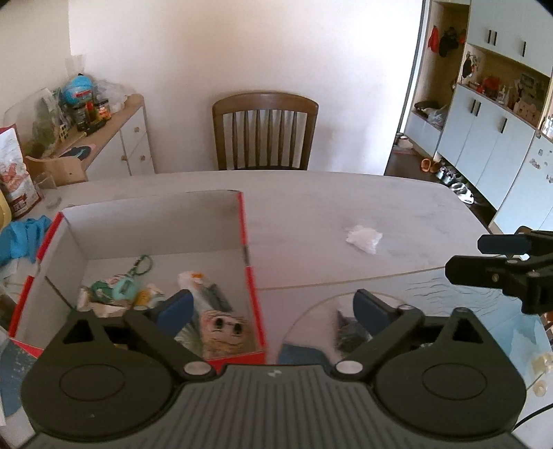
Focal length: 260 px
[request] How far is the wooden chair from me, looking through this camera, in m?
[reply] 1.106 m.
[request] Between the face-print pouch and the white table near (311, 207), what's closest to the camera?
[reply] The face-print pouch.
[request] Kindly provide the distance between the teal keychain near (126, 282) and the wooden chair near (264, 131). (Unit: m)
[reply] 0.983 m.
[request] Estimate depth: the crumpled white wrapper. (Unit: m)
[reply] 0.411 m.
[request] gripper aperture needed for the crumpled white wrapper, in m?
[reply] 0.056 m.
